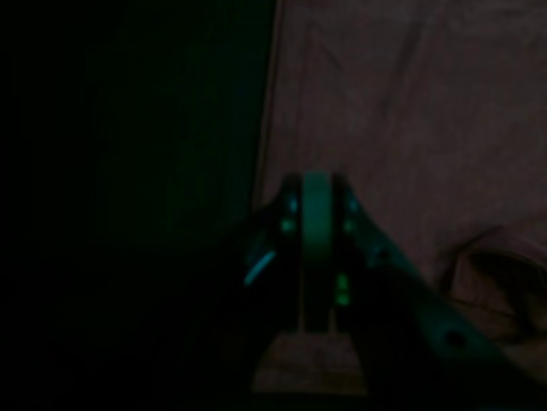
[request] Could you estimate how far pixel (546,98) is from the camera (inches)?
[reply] 8.4 inches
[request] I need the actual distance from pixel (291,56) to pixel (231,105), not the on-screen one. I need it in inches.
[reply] 1.7 inches
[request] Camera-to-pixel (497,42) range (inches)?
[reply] 8.3 inches
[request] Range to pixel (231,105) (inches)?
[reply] 7.9 inches
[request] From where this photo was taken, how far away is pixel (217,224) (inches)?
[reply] 7.8 inches
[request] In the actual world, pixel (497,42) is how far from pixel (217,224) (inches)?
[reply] 7.7 inches
